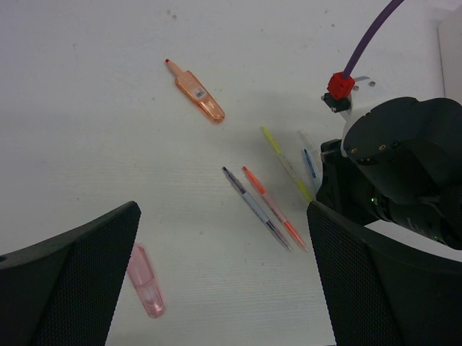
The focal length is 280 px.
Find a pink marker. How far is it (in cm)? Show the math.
Pixel: (146, 283)
Edges: (133, 285), (155, 277)
Apparent size = sqrt((155 - 133)^2 + (285 - 277)^2) = 23 px
True size ≈ 2.6 cm
Depth = focal length * true size / apparent size = 280 * 2.6 / 23 = 31.7 cm
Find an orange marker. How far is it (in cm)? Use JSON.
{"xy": [196, 93], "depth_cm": 37.8}
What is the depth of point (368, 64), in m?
0.468
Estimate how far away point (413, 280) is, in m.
0.063
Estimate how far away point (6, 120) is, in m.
0.334
